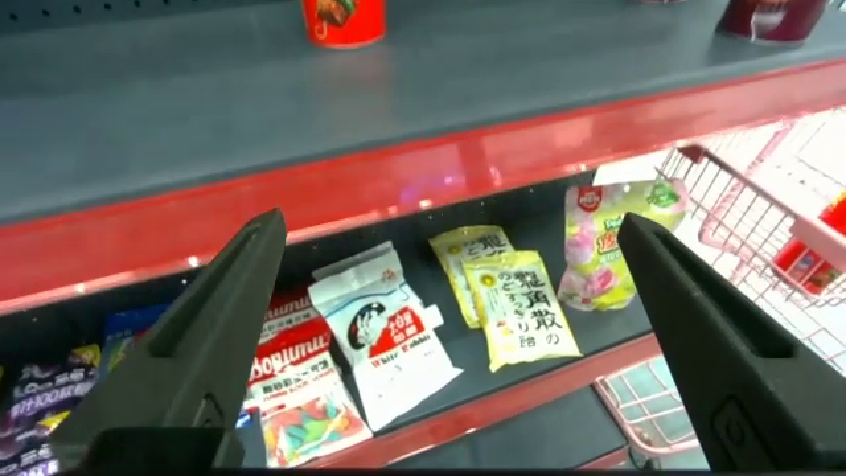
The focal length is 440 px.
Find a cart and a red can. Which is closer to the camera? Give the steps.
Cart: at (738, 224), depth ≈ 61.0 cm
Red can: at (345, 21), depth ≈ 34.0 cm
Depths: 34.0 < 61.0
Closer: red can
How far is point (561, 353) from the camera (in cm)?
60.9
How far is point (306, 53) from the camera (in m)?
0.352
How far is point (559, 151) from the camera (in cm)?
28.7
